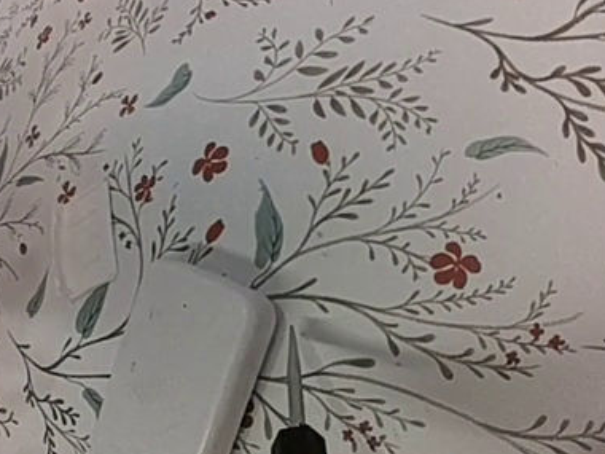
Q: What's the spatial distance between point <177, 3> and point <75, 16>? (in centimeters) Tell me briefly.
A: As the crow flies, point <177, 3> to point <75, 16> is 9.4 cm.
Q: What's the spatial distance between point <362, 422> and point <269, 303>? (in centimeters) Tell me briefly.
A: As the crow flies, point <362, 422> to point <269, 303> is 4.8 cm.
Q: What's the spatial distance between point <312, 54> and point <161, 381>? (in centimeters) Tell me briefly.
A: As the crow flies, point <312, 54> to point <161, 381> is 13.1 cm.
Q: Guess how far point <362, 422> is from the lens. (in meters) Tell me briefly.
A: Point <362, 422> has a depth from the camera of 0.156 m.
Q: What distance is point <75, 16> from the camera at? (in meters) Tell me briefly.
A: The range from the camera to point <75, 16> is 0.301 m.
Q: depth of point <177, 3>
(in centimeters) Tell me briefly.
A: Point <177, 3> is at a depth of 25.2 cm.
